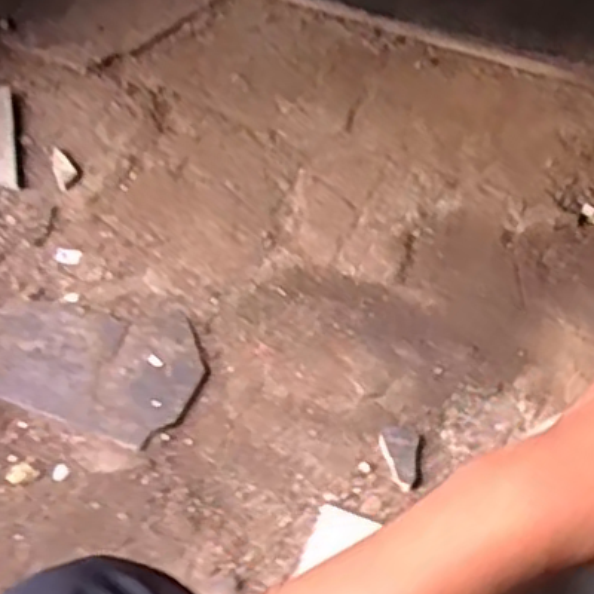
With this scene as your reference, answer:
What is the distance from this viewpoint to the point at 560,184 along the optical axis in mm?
962

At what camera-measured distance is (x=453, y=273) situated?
34.94 inches

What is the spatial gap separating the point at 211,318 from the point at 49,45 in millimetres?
416

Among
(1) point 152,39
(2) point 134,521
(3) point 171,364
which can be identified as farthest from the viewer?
(1) point 152,39

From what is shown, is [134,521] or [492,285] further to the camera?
[492,285]

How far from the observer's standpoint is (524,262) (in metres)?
0.892

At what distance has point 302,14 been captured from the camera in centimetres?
109.7

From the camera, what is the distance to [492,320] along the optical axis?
2.802 ft

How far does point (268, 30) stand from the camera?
3.578 feet

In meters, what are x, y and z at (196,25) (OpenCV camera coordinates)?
(-0.114, -0.303, 1.110)

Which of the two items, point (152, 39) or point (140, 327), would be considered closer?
point (140, 327)

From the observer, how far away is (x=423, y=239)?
2.994 feet

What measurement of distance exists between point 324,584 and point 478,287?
0.580 meters

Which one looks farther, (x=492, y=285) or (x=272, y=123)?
(x=272, y=123)

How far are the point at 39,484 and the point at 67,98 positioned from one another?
47.5 centimetres

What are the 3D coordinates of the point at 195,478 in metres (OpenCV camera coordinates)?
(-0.083, 0.149, 0.754)

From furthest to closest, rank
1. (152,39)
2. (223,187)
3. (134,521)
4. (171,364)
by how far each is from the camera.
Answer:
(152,39)
(223,187)
(171,364)
(134,521)

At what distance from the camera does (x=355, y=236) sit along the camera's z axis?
917mm

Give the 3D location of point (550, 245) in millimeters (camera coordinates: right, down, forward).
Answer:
(241, -47, 908)

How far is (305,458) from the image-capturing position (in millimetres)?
772

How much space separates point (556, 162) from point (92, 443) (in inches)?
21.34

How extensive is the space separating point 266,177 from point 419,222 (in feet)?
0.540

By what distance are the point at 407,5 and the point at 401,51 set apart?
8.2cm
